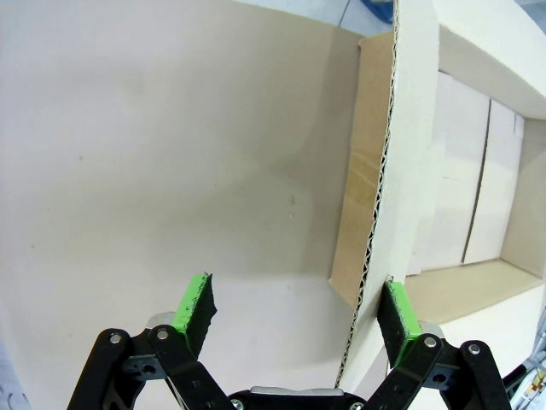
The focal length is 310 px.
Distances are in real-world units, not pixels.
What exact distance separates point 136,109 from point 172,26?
0.252 feet

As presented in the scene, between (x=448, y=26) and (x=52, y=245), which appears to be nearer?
(x=448, y=26)

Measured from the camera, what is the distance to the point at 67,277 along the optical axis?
0.241m

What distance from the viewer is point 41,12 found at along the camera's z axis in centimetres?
17.1

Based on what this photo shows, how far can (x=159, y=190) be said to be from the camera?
0.817 feet

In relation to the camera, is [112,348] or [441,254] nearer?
[112,348]

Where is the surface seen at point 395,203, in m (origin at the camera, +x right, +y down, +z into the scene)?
(0.061, -0.003, 0.146)

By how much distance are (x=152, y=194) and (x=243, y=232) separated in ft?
0.292

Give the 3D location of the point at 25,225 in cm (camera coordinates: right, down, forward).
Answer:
(-22.5, 1.4, 21.6)

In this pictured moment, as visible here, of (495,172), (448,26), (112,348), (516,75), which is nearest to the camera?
(112,348)

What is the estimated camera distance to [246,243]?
0.286 m

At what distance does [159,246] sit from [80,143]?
11.4 centimetres

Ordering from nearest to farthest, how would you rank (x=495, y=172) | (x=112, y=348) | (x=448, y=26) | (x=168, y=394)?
(x=112, y=348) < (x=448, y=26) < (x=168, y=394) < (x=495, y=172)

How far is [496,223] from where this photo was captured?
397mm

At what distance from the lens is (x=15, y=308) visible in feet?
0.747

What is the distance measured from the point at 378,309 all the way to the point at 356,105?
0.662 ft

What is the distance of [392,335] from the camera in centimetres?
12.5

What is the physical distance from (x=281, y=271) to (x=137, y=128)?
0.190 metres

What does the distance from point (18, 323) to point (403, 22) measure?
0.410 m

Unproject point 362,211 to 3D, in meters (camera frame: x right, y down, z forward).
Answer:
(0.081, 0.001, 0.276)

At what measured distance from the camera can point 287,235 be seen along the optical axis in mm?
296

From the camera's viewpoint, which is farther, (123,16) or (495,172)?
(495,172)

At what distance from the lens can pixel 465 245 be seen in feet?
1.248
